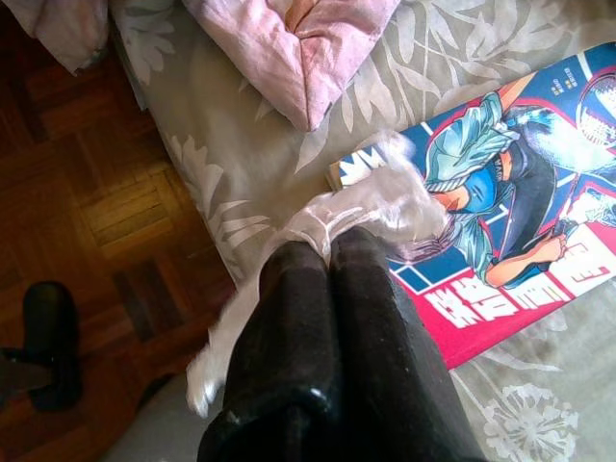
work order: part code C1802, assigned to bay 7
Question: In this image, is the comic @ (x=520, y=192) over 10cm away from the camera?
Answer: yep

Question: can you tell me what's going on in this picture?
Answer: a black gripper is over a crumpled, see-through plastic bag on a leaf-patterned bed sheet, next to a colourful comic or magazine, with a wooden floor off to the left.

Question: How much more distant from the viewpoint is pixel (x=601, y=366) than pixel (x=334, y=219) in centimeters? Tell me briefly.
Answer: Roughly 16.3cm.

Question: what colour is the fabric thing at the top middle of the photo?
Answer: light pink

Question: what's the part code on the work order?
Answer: C1802

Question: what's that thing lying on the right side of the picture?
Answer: it's a comic or magazine with an illustrated cover.

